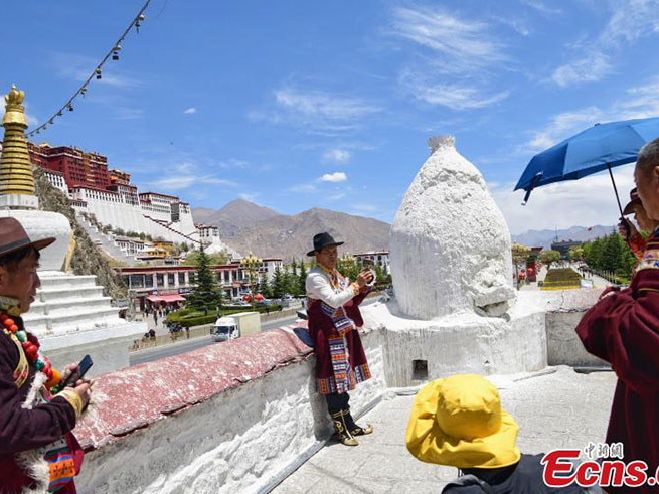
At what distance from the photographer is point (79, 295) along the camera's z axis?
9937 mm

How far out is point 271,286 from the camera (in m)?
60.4

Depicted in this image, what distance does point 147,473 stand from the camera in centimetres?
282

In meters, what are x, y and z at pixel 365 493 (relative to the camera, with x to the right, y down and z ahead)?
(0.26, 1.75, 3.65)

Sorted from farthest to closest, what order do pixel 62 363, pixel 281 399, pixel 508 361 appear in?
1. pixel 62 363
2. pixel 508 361
3. pixel 281 399

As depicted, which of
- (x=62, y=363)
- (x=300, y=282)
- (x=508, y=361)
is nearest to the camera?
(x=508, y=361)

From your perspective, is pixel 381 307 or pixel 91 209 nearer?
pixel 381 307

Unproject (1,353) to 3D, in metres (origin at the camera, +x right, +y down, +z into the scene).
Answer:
(-1.13, 0.37, 1.74)

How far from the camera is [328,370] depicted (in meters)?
4.61

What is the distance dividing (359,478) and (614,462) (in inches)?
90.5

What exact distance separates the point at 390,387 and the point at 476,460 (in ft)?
15.1

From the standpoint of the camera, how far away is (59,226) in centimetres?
981

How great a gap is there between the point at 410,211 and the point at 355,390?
2637 millimetres

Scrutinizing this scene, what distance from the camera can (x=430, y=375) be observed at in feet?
20.7

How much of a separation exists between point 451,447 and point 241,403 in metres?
2.18

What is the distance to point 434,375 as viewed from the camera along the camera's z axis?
6297 millimetres

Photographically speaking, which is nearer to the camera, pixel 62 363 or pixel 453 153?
pixel 453 153

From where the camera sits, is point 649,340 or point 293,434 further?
point 293,434

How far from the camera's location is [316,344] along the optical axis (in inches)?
183

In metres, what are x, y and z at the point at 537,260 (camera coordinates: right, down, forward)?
(32.50, 2.05, 80.47)

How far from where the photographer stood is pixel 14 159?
1036 centimetres

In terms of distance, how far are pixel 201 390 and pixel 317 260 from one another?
1.89 m

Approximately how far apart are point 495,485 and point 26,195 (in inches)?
433
